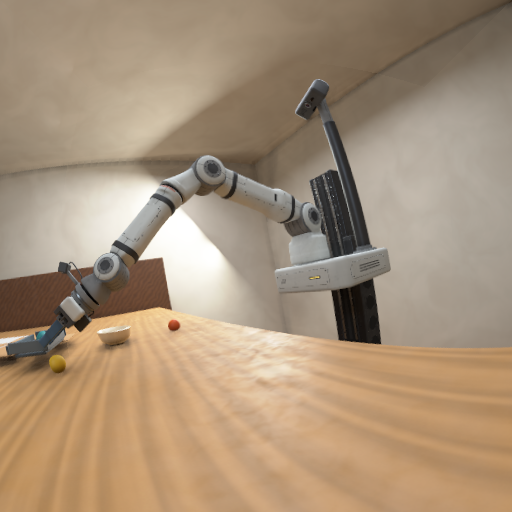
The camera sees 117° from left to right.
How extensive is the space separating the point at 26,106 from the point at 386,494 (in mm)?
2311

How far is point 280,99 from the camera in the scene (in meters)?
1.894

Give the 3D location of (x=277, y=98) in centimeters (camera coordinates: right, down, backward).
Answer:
(18.7, -137.1, -187.4)

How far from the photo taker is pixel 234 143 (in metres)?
2.571

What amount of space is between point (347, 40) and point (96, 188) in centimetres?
259.5

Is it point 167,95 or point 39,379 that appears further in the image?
point 167,95

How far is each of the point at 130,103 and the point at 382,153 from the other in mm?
2034

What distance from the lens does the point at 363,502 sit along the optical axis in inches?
3.19

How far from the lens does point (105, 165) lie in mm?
2215

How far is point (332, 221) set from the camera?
98.4 cm

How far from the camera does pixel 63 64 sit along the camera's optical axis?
878 mm

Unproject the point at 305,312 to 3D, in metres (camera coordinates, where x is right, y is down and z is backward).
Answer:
(0.567, 0.647, -2.775)

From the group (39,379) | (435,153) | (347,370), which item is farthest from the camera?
(435,153)

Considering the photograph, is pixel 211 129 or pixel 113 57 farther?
pixel 211 129

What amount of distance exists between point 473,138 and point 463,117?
0.166 m

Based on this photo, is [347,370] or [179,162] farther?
[179,162]

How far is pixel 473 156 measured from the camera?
3.662ft

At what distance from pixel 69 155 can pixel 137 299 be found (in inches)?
63.47

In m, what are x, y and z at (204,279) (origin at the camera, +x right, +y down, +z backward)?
(-0.554, 0.253, -2.644)

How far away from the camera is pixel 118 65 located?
1.098 m

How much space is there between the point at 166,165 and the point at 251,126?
3.464 feet

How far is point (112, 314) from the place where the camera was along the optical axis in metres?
1.673

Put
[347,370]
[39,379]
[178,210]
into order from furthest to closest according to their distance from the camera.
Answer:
[178,210] > [39,379] > [347,370]
